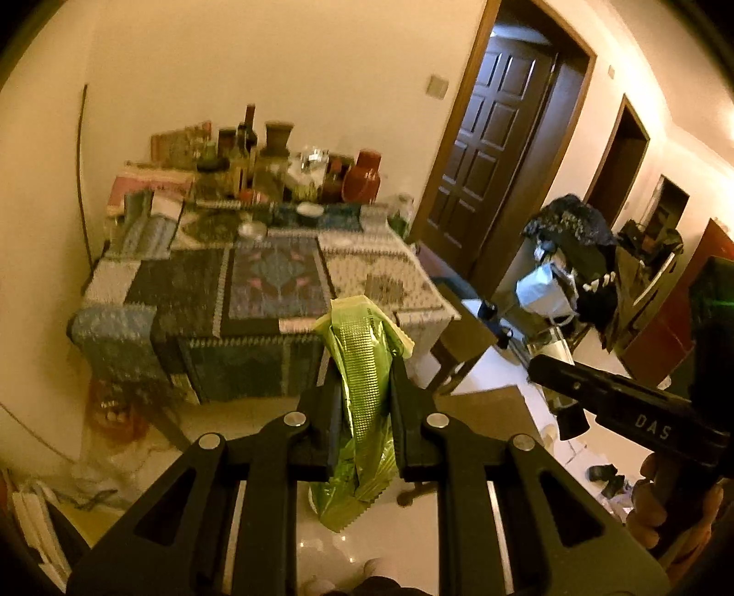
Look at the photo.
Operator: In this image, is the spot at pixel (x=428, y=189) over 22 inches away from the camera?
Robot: yes
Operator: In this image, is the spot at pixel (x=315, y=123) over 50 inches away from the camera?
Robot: no
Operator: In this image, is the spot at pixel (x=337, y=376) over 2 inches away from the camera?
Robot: yes
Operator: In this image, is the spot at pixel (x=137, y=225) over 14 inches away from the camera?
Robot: yes
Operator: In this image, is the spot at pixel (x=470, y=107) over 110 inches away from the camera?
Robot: no
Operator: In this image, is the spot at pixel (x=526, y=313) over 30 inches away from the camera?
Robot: yes
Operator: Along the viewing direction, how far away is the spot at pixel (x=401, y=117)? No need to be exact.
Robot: about 36 inches
